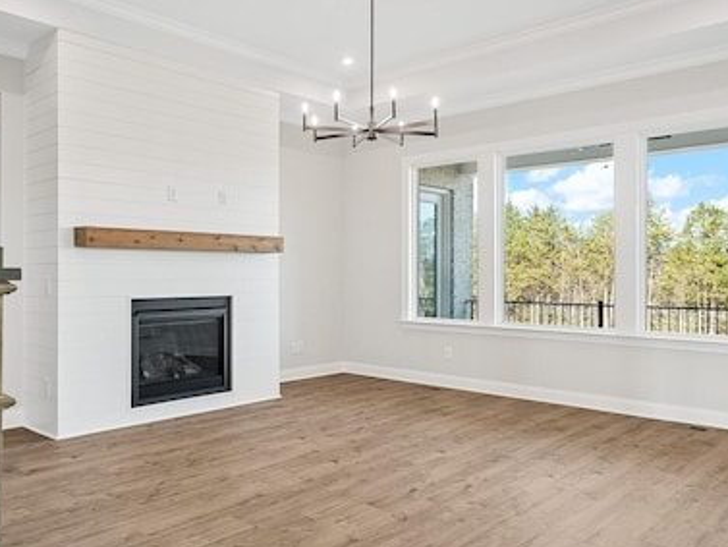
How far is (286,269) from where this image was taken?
687cm

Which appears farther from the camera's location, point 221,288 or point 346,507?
point 221,288

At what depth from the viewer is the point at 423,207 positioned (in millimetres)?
7109

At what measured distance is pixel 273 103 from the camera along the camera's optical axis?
19.6 feet

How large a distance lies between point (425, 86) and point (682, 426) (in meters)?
3.53

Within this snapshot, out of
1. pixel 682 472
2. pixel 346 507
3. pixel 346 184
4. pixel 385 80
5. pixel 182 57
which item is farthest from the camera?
pixel 346 184

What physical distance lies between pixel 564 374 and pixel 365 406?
5.93ft

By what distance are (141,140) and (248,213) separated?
1176mm

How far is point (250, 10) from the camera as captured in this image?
15.8ft

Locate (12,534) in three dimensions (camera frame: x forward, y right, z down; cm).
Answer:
(283, -158, 117)

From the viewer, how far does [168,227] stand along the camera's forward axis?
17.0 feet

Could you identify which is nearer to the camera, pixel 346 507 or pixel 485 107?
pixel 346 507

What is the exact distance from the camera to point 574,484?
3.78 meters

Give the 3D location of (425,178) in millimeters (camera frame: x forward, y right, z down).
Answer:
(7087, 643, -1010)

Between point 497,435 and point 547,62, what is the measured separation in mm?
2945

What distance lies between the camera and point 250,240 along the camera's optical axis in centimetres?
568

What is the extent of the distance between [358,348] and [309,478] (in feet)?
12.3

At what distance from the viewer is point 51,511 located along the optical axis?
3119mm

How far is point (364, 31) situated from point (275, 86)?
1.07 meters

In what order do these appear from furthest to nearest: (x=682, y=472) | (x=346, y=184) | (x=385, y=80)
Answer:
1. (x=346, y=184)
2. (x=385, y=80)
3. (x=682, y=472)

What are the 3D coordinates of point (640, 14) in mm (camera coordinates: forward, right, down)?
(4911, 1981, -1871)

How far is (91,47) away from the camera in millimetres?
4658

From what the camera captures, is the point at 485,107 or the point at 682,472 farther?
the point at 485,107
